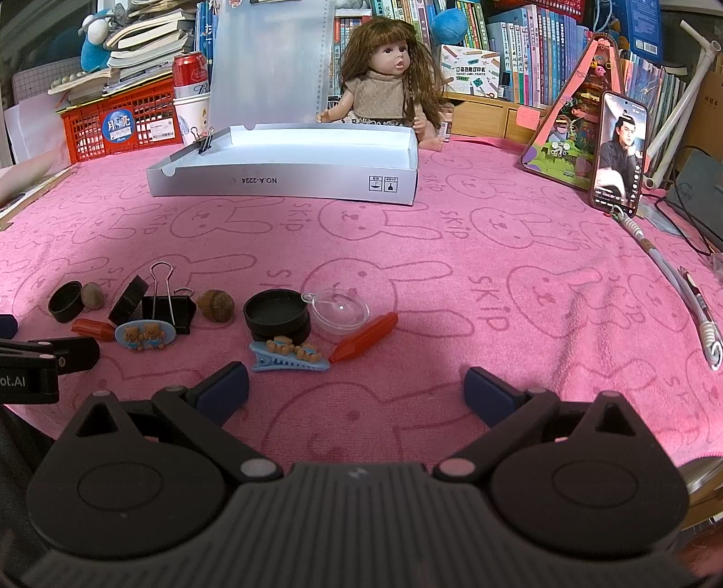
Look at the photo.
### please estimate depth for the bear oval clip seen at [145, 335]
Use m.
0.159m or so.

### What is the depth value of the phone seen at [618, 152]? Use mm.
It's 323mm away.

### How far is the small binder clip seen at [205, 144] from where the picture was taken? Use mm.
423mm.

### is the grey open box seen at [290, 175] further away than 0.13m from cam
Yep.

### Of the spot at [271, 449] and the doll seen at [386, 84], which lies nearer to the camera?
Pretty sure it's the spot at [271, 449].

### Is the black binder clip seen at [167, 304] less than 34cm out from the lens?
Yep.

